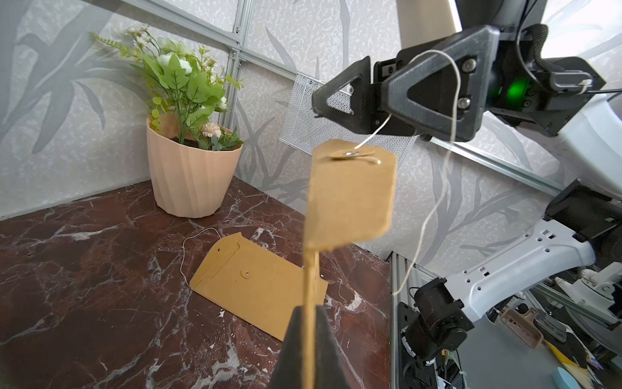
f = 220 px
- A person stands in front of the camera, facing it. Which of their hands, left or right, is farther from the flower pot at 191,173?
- Left.
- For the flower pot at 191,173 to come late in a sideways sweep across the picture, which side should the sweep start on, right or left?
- Right.
